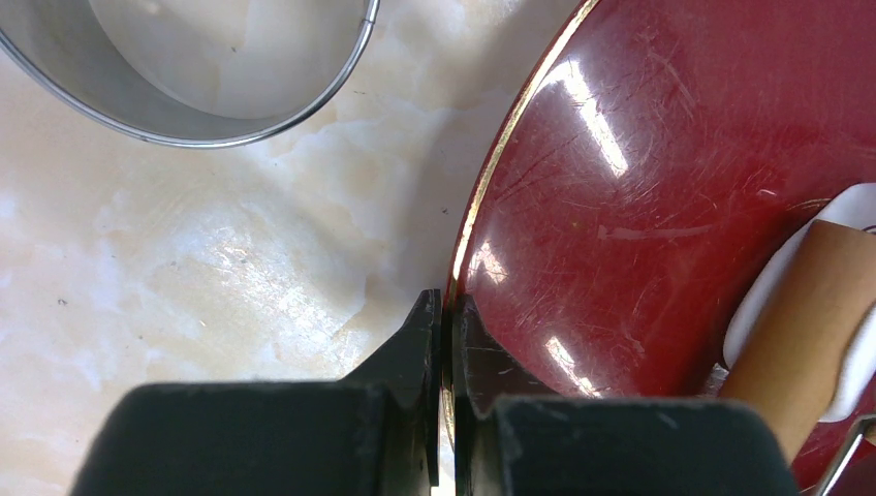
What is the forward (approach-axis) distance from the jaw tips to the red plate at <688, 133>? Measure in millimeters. About 39 millimeters
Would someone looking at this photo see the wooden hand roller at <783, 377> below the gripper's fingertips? Yes
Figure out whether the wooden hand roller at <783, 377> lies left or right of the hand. Right
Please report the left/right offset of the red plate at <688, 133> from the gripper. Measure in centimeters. Right by 7.9 centimeters
